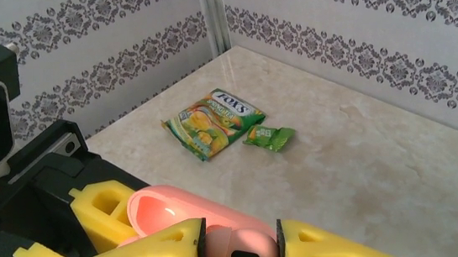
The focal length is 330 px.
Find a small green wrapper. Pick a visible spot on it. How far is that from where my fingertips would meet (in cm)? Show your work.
Where the fingertips would meet: at (243, 237), depth ≈ 9.3 cm
Small green wrapper: at (271, 138), depth ≈ 55.1 cm
Forward = object depth - fingertip depth = 55.1 - 9.3 = 45.8 cm
Right of the fingertips ≈ 5.0 cm
Down from the fingertips ≈ 0.8 cm
Distance = √(forward² + right² + down²) = √(45.8² + 5.0² + 0.8²) = 46.1 cm
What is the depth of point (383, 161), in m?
0.502
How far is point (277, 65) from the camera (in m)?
0.749
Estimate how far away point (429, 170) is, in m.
0.476
